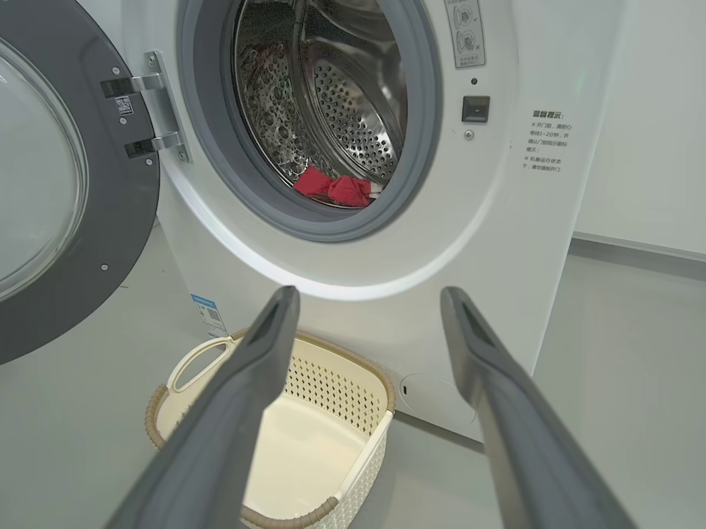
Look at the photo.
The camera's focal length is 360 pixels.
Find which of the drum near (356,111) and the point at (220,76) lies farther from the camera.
drum near (356,111)
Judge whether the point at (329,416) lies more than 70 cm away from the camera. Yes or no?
No.
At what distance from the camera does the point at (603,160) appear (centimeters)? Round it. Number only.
74
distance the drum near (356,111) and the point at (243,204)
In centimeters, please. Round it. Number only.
33
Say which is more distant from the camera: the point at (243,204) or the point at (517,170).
point at (243,204)
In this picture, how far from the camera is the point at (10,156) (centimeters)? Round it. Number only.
33
